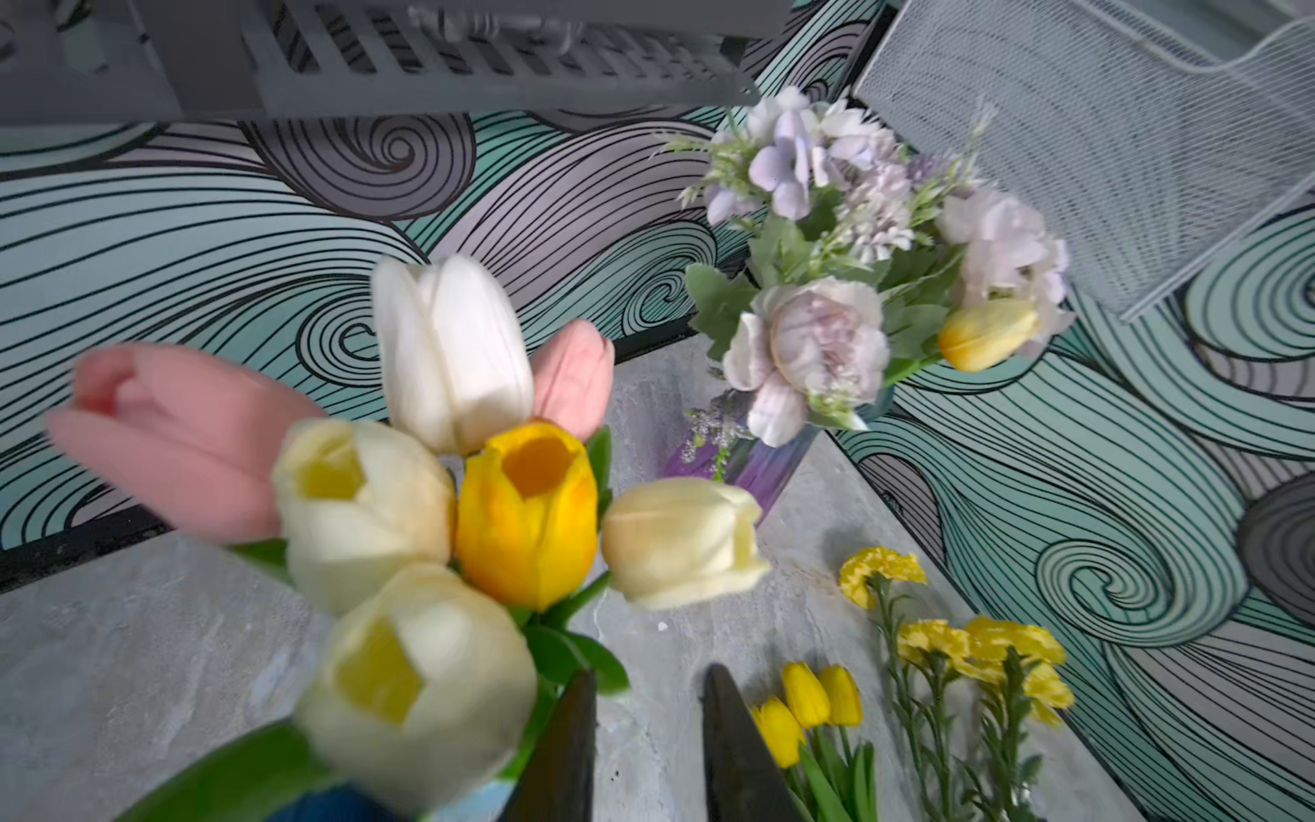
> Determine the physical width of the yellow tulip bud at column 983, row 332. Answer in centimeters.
3.0
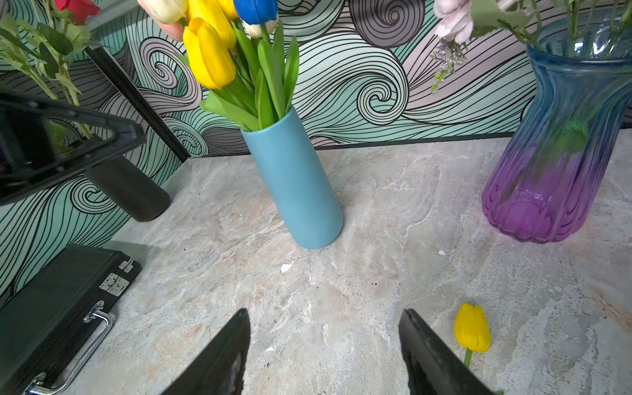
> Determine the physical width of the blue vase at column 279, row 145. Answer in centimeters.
8.2
